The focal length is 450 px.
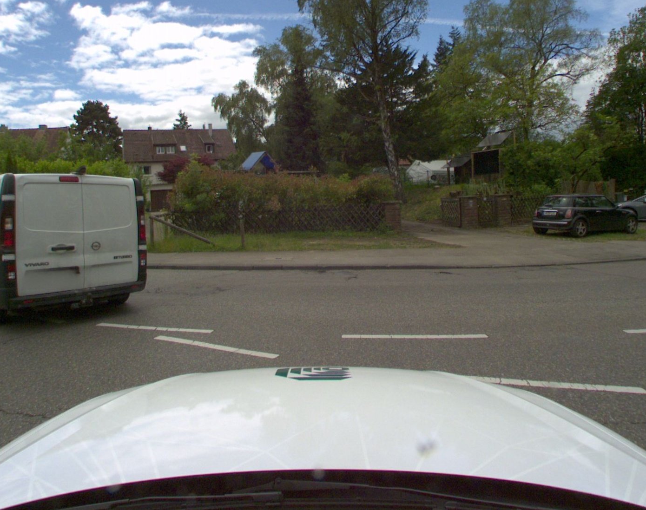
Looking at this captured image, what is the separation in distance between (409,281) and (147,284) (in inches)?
185

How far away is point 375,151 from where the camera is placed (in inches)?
923

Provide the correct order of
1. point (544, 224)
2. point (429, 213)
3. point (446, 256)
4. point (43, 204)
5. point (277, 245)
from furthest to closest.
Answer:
1. point (429, 213)
2. point (544, 224)
3. point (277, 245)
4. point (446, 256)
5. point (43, 204)

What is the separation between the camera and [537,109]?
2498 centimetres

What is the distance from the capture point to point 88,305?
18.0 feet

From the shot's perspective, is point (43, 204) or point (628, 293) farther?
point (628, 293)

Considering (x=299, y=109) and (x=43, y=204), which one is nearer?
(x=43, y=204)

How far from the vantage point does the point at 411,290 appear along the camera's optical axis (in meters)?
7.71

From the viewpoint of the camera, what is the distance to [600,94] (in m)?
31.7

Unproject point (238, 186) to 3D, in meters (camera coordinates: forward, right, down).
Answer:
(15.17, -2.92, -2.35)

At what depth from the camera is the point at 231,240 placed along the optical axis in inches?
533

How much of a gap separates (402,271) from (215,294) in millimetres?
4209

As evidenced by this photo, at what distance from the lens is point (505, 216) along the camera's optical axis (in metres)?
18.0

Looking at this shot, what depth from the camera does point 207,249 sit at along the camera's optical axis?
12739 millimetres

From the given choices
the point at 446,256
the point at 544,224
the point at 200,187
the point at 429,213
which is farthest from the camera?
the point at 429,213

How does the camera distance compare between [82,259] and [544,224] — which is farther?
[544,224]

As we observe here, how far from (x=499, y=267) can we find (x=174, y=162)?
156ft

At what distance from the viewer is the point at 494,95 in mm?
28249

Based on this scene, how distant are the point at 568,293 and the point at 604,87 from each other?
103ft

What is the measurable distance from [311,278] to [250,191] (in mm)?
6834

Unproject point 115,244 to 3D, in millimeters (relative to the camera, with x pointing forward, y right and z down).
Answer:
(5816, -2717, -149)

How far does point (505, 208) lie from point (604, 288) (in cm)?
1087

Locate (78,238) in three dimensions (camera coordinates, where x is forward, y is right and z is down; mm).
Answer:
(5476, -3026, -213)
